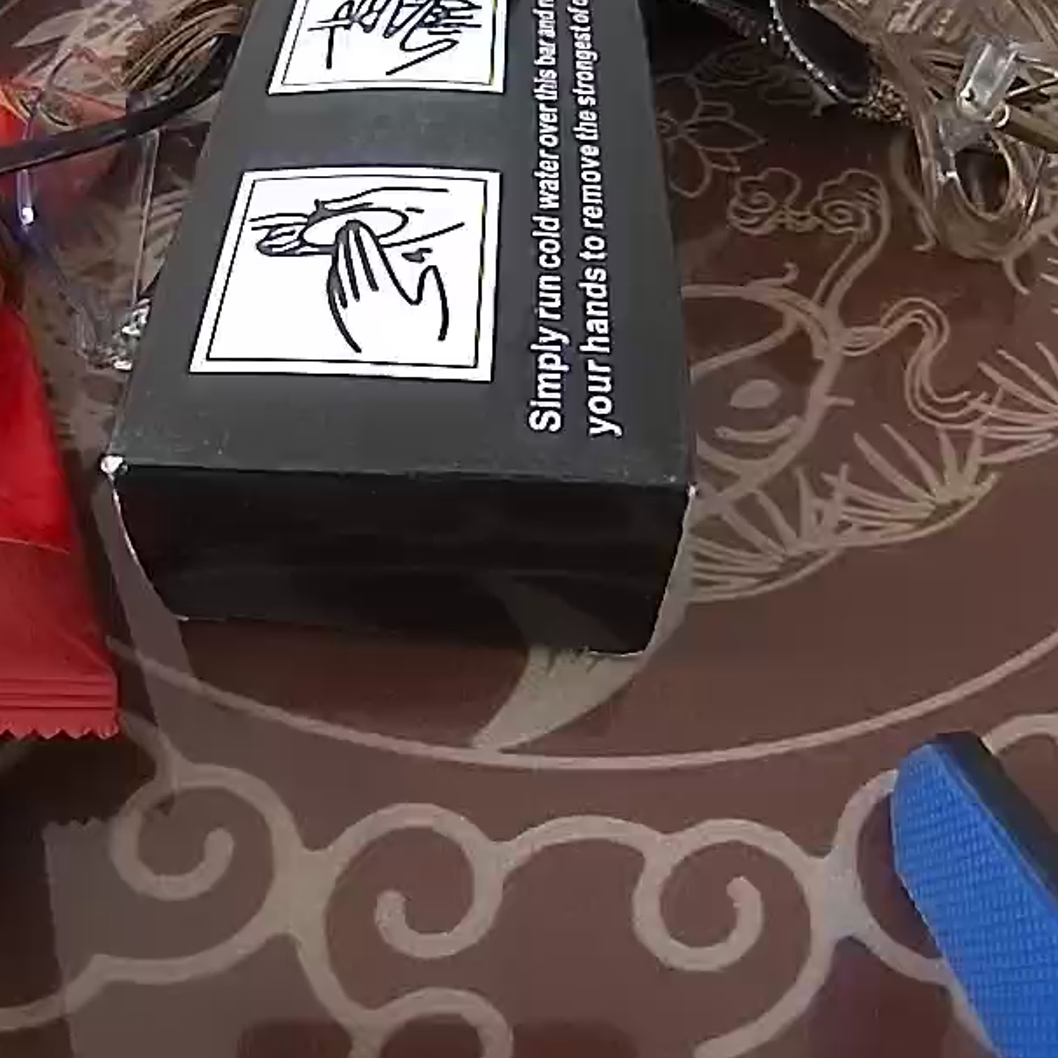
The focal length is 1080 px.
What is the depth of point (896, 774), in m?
0.113
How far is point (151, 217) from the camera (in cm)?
16.8
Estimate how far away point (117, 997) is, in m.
0.100
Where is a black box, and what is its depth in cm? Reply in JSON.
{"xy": [407, 379], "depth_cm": 10.5}
